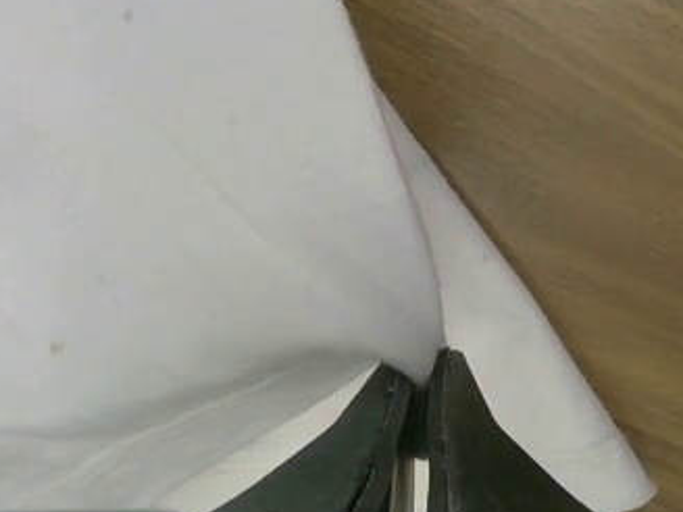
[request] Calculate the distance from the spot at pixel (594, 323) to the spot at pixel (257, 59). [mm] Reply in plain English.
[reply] In the real scene, the spot at pixel (594, 323) and the spot at pixel (257, 59) are separated by 111 mm, point to point.
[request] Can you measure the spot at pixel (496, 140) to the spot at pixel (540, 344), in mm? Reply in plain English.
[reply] The spot at pixel (540, 344) lies at a distance from the spot at pixel (496, 140) of about 54 mm.
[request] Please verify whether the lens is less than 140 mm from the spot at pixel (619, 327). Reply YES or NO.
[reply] NO
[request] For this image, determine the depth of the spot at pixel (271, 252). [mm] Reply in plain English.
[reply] The z-distance from the camera to the spot at pixel (271, 252) is 197 mm.
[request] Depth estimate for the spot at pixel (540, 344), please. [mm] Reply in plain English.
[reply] From where the picture was taken, the spot at pixel (540, 344) is about 208 mm away.
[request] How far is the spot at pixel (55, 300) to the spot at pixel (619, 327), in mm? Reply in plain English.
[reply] The estimated distance from the spot at pixel (619, 327) to the spot at pixel (55, 300) is 144 mm.
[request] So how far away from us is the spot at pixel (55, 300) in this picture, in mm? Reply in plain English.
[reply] The distance between the lens and the spot at pixel (55, 300) is 209 mm.
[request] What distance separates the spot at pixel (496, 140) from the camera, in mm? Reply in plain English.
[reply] The z-distance from the camera to the spot at pixel (496, 140) is 195 mm.
